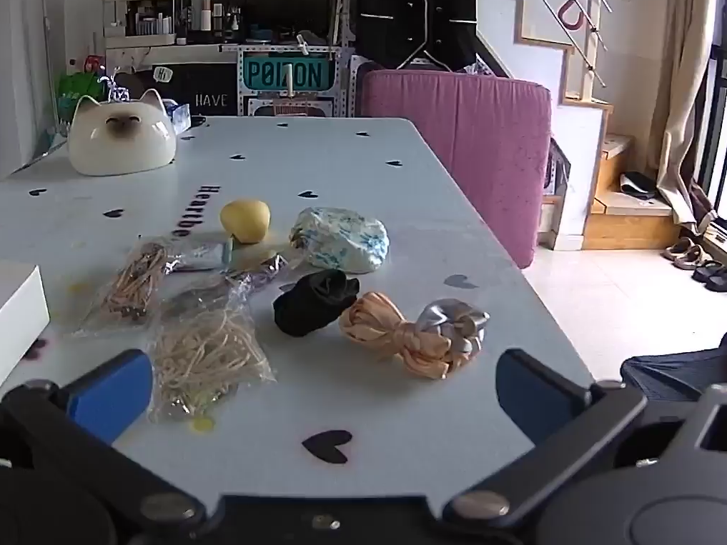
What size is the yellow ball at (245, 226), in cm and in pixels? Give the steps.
Actual size ~ 4.5 cm
Edge pixels: (245, 199), (245, 243)
Apparent size = 243 - 199 = 44 px
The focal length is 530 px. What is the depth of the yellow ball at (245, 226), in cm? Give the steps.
Distance = focal length * actual size / apparent size = 530 * 4.5 / 44 = 54.2 cm
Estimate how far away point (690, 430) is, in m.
0.062
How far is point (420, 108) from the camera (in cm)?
187.3
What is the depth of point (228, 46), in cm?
197.9
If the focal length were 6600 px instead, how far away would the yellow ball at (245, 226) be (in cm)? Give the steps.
Distance = focal length * actual size / apparent size = 6600 * 4.5 / 44 = 675.0 cm
